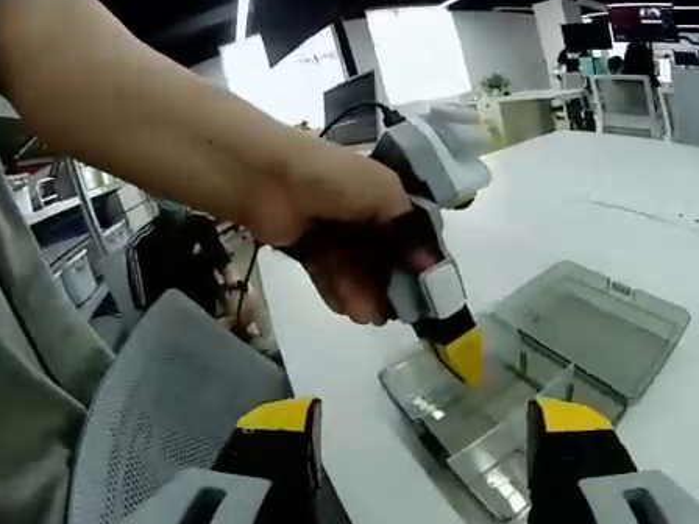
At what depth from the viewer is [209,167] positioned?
16.4 cm

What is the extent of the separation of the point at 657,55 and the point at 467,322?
11.027 feet

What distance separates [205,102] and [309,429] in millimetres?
165

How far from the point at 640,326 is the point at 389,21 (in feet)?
17.33

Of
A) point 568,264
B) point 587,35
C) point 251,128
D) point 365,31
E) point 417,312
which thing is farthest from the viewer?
point 365,31

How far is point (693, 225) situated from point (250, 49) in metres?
4.65

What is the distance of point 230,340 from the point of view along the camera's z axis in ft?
1.16

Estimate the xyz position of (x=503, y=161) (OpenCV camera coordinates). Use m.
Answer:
(0.440, -0.297, 0.853)

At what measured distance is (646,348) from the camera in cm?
18.6

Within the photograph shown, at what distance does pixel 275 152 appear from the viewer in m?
0.17

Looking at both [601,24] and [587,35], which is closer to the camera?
[601,24]

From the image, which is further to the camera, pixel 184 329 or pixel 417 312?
pixel 184 329

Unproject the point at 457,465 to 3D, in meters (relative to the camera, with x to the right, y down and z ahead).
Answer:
(0.060, 0.127, 0.167)

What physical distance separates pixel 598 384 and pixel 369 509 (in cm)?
19.0

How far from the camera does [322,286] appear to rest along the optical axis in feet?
0.74

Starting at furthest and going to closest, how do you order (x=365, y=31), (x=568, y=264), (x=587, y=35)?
(x=365, y=31) > (x=587, y=35) > (x=568, y=264)

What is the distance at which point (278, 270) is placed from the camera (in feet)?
2.16

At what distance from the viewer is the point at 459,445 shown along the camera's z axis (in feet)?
0.72

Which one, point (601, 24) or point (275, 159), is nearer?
point (275, 159)

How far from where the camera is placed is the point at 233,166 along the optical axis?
0.17m

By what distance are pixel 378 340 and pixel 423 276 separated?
0.20 metres

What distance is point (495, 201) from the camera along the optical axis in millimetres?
609

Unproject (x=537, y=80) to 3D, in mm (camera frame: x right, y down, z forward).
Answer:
(3218, -3309, 4531)
